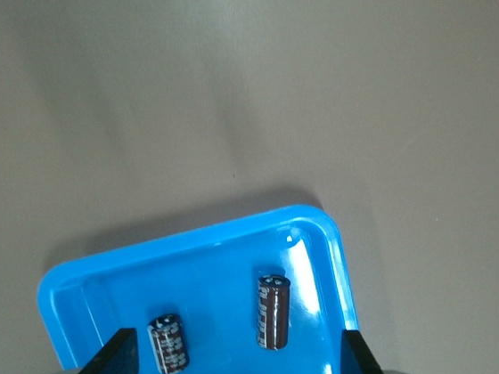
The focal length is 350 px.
Is the dark brown cylindrical capacitor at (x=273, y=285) wider than a width of 10 millimetres? Yep.
The dark brown cylindrical capacitor at (x=273, y=285) needs to end up where the blue tray at (x=200, y=273) is; how far left/right, up/down and forward/back should it go by the camera's axes? Left by 68 millimetres / up by 6 millimetres / forward by 22 millimetres.
